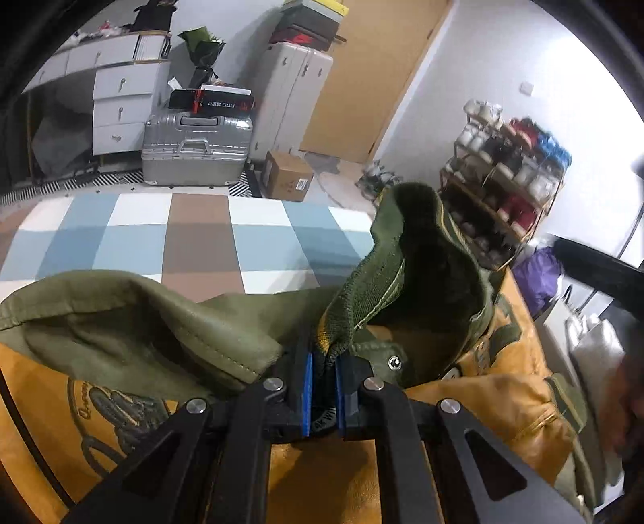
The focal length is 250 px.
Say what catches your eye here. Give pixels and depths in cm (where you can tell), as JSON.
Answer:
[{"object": "pale cabinet", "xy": [294, 97]}, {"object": "wooden door", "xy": [378, 73]}, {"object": "shoe rack", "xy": [507, 181]}, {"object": "cardboard box", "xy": [286, 175], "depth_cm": 94.1}, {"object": "silver suitcase", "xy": [197, 149], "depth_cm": 71.0}, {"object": "checked cover", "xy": [193, 238]}]

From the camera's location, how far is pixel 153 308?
96mm

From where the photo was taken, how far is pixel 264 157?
1.040m

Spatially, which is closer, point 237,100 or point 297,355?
point 297,355

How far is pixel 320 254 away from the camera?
7.62 inches

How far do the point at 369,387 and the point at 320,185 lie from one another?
1358 mm

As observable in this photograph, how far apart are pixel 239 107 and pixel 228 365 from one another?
33.81 inches

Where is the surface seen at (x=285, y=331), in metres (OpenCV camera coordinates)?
(-0.019, 0.031, 0.123)

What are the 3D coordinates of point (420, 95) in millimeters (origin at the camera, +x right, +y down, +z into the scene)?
(764, -1374, 1455)

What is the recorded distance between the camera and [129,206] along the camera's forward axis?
0.146 m

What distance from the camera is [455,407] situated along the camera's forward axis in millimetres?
61

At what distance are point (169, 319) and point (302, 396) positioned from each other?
0.225 ft

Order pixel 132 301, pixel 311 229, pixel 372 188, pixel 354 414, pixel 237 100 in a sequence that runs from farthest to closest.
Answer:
pixel 372 188
pixel 237 100
pixel 311 229
pixel 132 301
pixel 354 414

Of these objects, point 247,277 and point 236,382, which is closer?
point 236,382

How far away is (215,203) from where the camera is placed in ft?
0.614

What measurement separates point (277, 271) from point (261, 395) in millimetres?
105

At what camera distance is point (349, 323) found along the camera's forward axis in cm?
10.2

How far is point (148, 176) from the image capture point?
2.303ft
